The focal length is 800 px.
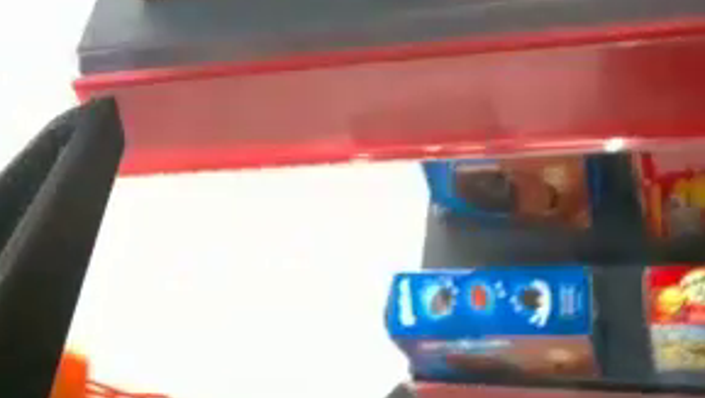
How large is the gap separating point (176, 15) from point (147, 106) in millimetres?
32

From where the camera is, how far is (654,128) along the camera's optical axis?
222 millimetres

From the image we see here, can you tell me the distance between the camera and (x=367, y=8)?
0.239m

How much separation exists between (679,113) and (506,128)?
1.91 inches

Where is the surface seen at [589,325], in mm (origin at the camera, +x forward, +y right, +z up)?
(477, 142, -75)

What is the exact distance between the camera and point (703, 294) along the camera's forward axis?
0.466 meters

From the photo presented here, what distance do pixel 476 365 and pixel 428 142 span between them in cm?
32.4

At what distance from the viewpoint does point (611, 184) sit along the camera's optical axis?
59.0 centimetres

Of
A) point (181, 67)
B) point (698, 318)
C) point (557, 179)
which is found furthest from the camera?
point (557, 179)

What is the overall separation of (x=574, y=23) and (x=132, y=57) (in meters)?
0.144

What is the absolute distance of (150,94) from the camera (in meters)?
0.268

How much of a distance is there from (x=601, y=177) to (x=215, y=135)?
1.277ft

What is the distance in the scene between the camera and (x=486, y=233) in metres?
0.610

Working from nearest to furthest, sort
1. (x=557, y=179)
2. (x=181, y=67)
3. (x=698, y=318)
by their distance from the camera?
(x=181, y=67) → (x=698, y=318) → (x=557, y=179)

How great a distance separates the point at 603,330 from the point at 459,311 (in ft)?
0.364

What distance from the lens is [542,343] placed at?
0.497 meters

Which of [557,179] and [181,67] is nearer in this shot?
[181,67]

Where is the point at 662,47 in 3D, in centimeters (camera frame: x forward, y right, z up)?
(20.8, 8.2, 4.0)

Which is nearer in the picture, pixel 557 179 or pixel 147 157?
pixel 147 157

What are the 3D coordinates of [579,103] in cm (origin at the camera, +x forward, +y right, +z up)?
(22.6, 6.5, 2.7)

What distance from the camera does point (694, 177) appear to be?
0.505 meters

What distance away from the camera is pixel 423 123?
0.245 meters
